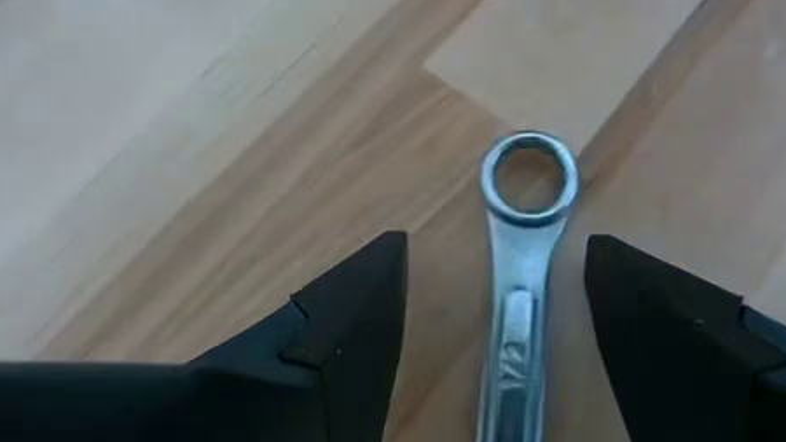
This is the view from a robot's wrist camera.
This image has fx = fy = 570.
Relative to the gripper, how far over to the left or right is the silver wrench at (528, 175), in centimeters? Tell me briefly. From here, 0.7 cm right.
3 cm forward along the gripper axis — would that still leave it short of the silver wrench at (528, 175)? No.
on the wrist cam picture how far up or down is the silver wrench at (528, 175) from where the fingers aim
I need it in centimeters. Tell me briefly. Move 1.1 cm up.
